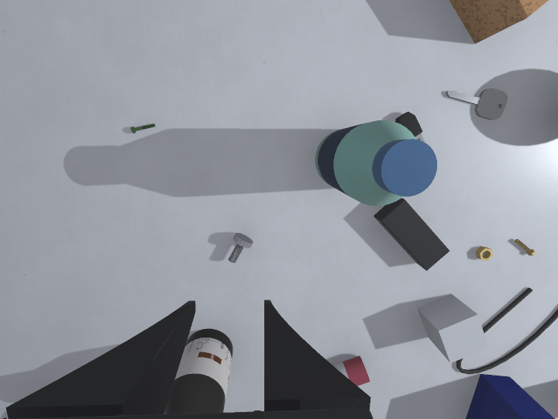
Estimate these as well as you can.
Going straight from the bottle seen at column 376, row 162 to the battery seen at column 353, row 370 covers 24.3 cm.
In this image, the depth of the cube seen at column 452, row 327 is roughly 27.5 cm.
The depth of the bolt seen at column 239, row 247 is 27.7 cm.
